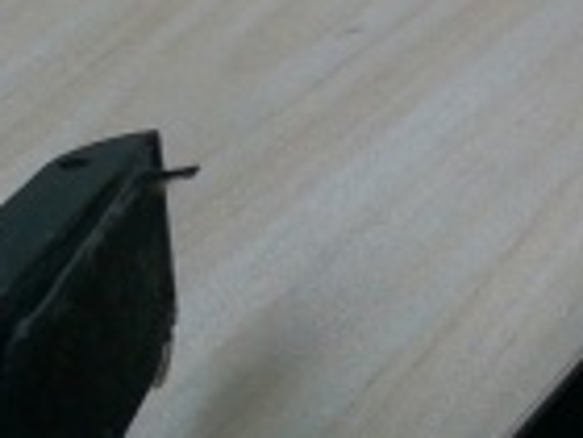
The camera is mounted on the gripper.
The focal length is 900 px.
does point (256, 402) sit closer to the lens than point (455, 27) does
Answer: Yes
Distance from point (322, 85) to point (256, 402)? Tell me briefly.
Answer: Best guess: 5 cm.
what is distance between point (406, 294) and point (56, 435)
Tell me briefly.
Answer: I get 6 cm.
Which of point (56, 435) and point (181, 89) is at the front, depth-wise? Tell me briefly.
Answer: Point (56, 435), it seems.
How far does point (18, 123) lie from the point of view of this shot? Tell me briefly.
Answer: Around 14 cm.
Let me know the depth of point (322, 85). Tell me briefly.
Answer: Point (322, 85) sits about 13 cm away.
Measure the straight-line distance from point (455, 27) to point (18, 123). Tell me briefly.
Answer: Approximately 7 cm.
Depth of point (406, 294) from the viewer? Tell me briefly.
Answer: Estimated at 12 cm.
